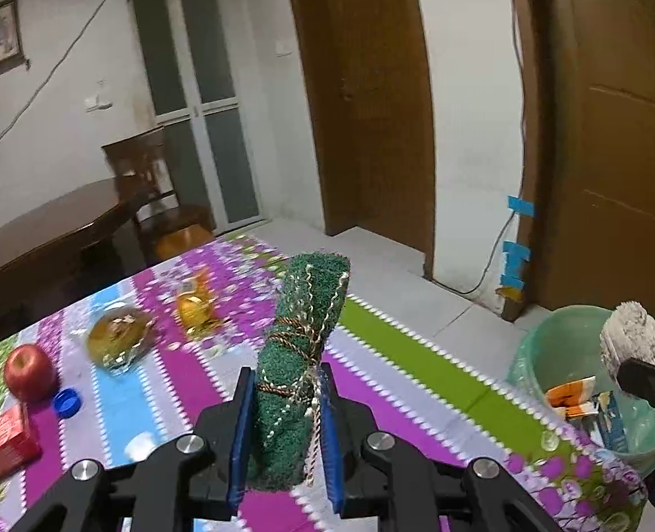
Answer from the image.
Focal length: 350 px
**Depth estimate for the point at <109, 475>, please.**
59 millimeters

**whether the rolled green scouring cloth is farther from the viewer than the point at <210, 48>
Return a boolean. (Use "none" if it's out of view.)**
false

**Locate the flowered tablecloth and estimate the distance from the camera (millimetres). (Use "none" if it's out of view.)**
<149, 402>, 311 millimeters

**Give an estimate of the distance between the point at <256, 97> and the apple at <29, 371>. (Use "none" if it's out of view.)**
2551 millimeters

